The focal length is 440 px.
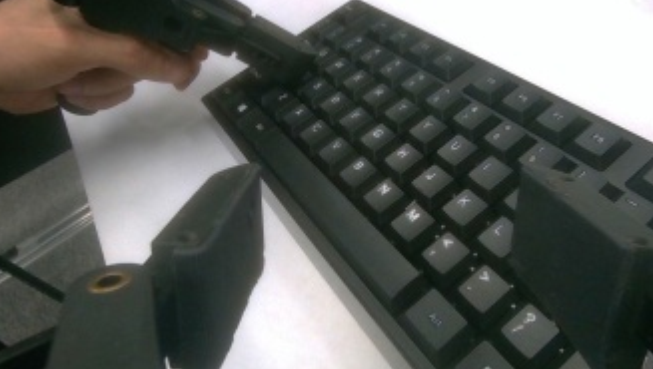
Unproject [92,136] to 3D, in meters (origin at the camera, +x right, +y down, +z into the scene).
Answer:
(-0.164, -0.034, 0.312)

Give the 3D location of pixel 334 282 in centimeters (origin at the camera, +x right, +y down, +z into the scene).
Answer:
(0.4, 4.2, 19.0)

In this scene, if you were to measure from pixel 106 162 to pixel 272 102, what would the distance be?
123 mm

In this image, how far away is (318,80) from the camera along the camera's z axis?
0.810ft

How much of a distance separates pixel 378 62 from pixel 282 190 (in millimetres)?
92

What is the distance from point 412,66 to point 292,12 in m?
0.156

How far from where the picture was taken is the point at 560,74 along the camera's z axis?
226 millimetres

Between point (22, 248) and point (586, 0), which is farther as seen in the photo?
point (22, 248)

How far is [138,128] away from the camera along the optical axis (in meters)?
0.302

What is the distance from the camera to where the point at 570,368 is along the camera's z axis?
12.7 centimetres

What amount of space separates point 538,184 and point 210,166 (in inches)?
8.06

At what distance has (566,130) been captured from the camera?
17.5cm

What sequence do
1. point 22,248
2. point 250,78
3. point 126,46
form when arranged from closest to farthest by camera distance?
point 126,46 → point 250,78 → point 22,248

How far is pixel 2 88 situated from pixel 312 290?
20.0 cm

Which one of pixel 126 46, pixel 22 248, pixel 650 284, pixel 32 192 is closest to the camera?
pixel 650 284

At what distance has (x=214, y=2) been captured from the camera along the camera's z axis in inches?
9.20

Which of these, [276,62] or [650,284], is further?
[276,62]

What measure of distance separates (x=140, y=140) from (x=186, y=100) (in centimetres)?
4.1

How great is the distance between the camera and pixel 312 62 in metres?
0.253

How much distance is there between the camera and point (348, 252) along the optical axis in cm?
17.7

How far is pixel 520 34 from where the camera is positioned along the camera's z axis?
255mm

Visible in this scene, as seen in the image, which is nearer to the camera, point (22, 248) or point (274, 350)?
point (274, 350)

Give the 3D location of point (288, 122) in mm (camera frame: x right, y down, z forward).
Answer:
(-20, -33, 233)
